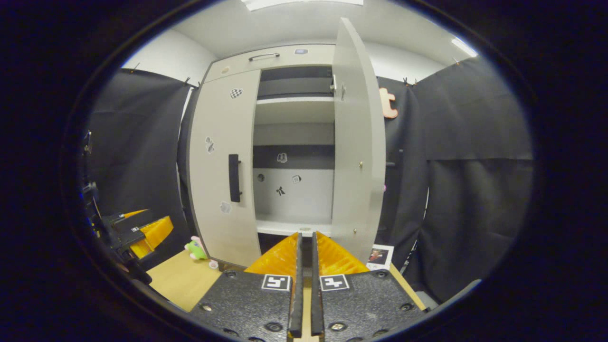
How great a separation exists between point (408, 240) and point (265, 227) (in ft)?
3.740

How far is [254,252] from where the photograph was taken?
455 millimetres

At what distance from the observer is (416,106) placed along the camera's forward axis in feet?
2.911

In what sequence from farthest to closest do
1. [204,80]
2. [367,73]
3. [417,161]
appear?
[417,161]
[204,80]
[367,73]

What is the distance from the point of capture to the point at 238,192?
38.4 centimetres

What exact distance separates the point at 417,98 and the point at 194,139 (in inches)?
60.86

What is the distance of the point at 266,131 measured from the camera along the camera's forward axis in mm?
703

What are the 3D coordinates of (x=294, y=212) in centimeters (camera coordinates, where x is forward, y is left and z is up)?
(73.3, 5.4, -21.1)

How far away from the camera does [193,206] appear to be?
435 mm

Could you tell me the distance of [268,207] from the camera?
29.26 inches

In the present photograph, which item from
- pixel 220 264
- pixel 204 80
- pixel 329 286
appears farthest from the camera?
pixel 220 264

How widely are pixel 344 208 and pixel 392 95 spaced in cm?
121.9

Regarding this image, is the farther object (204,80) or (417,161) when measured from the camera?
(417,161)

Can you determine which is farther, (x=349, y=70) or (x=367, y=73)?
(x=349, y=70)

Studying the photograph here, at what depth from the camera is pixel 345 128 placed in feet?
0.894

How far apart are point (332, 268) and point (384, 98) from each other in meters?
1.299

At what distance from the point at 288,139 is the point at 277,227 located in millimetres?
444

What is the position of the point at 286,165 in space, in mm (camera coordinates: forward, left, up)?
(715, 88, 49)

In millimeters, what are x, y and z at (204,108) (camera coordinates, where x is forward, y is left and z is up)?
(378, 335, 252)

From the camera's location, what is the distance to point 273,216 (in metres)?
0.697

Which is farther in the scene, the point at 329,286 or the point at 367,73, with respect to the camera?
the point at 367,73

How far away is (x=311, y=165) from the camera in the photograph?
2.310ft

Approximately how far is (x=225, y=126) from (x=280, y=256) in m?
0.428
